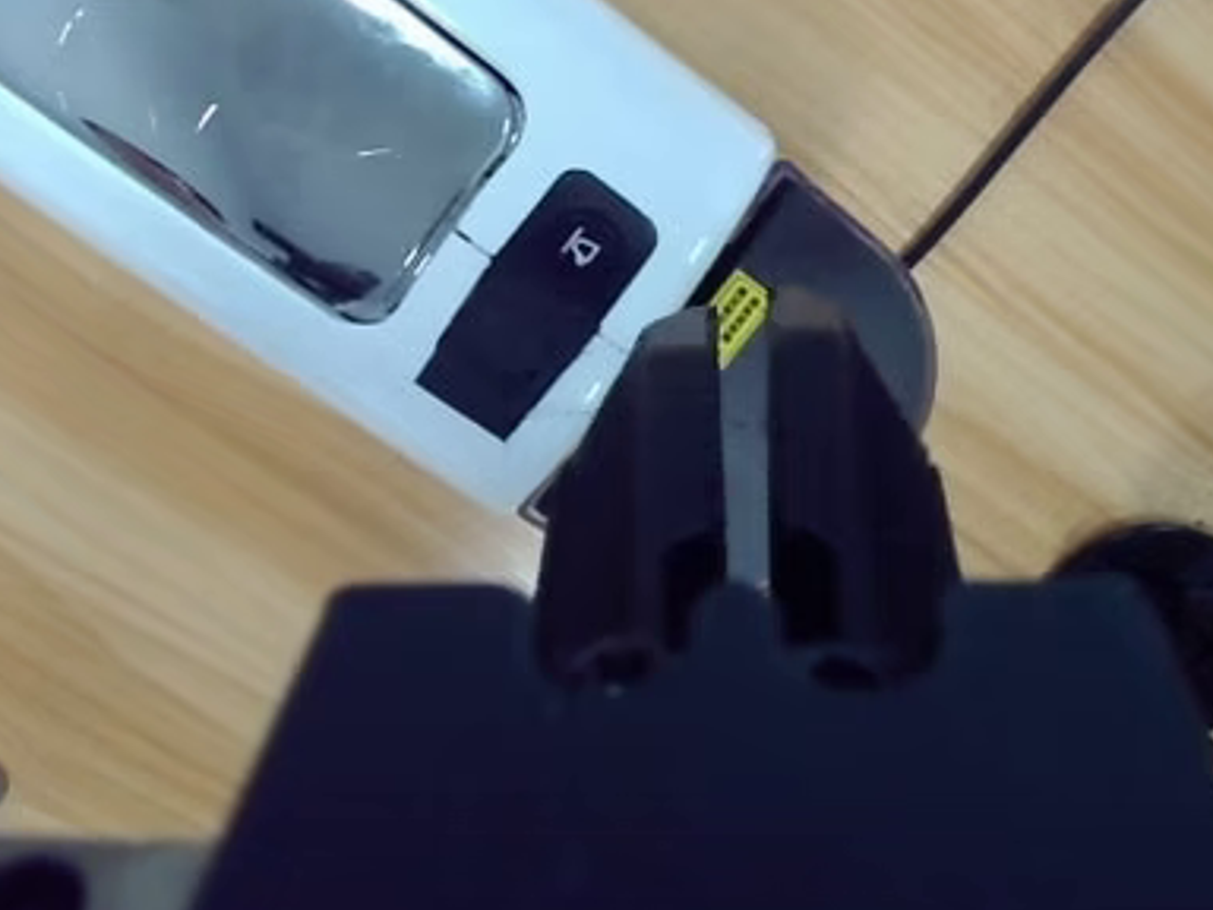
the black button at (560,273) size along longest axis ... 4.7 cm
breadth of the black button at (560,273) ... 2.1 cm
